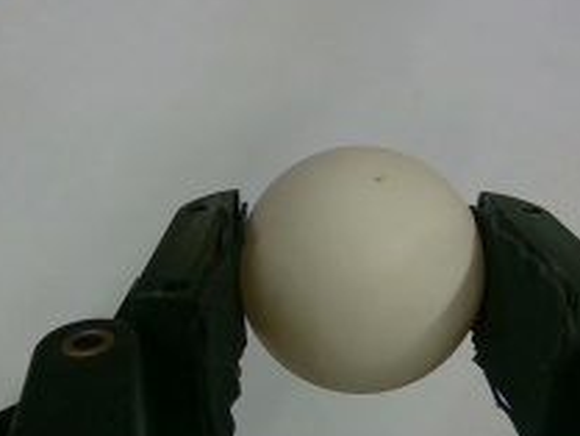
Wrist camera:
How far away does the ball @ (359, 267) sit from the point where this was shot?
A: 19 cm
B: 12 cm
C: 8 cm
C
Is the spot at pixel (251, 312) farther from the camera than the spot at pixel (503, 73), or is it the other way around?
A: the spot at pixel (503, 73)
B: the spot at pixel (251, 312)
A
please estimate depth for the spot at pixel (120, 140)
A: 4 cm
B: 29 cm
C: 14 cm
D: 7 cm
B
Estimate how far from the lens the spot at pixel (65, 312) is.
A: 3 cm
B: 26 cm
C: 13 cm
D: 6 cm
B
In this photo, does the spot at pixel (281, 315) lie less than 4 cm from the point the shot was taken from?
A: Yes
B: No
B
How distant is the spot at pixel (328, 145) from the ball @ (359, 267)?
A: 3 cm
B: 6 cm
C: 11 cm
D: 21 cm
D
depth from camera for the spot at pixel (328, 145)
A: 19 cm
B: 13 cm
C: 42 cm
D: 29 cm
D
